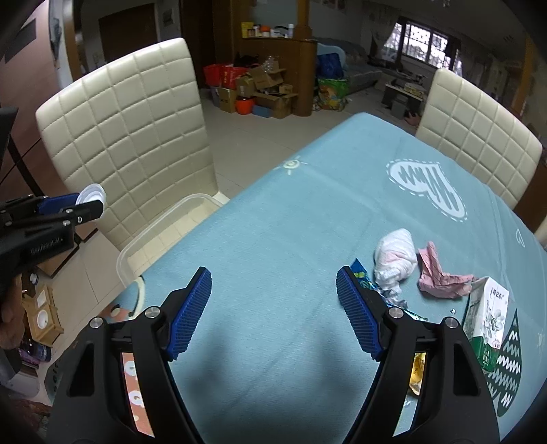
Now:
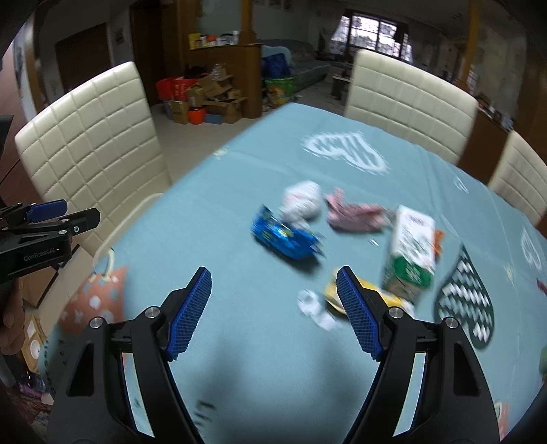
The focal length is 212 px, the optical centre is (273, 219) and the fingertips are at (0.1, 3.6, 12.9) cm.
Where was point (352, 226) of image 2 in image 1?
[441, 294]
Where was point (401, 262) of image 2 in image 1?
[479, 342]
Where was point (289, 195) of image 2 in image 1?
[389, 253]
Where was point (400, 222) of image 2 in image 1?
[485, 297]
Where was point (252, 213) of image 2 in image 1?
[337, 263]
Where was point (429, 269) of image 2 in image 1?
[496, 348]
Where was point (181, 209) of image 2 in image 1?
[243, 241]
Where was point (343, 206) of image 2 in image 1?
[443, 274]
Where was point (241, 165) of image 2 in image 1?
[320, 188]
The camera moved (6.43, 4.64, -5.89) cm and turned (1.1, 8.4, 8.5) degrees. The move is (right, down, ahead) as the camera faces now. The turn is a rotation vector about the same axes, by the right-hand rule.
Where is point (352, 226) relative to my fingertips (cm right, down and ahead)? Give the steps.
Match in image 1: (441, 294)
Lens distortion: too large to triangulate
Depth by eye ~ 23.8 cm
Right of the camera ~ 9.4 cm
Down from the camera ~ 0.9 cm
Offset = (right, down, depth) - fingertips = (9.4, 0.9, 23.8) - (0.1, 3.6, 12.9) = (9.3, -2.7, 10.9) cm
Between the fingers? no
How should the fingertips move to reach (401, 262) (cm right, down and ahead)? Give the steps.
Match in image 1: (479, 342)
Lens distortion: too large to triangulate
Depth by eye ~ 17.7 cm
Right of the camera ~ 12.6 cm
Down from the camera ~ 4.2 cm
Offset = (right, down, depth) - fingertips = (12.6, 4.2, 17.7) - (0.1, 3.6, 12.9) = (12.5, 0.6, 4.8) cm
Between the fingers? no
